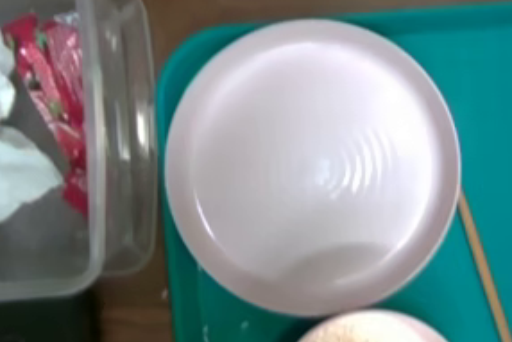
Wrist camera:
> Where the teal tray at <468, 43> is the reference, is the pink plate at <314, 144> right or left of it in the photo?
left
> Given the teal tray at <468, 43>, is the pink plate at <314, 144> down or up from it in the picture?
down
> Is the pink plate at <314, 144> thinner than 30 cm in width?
yes
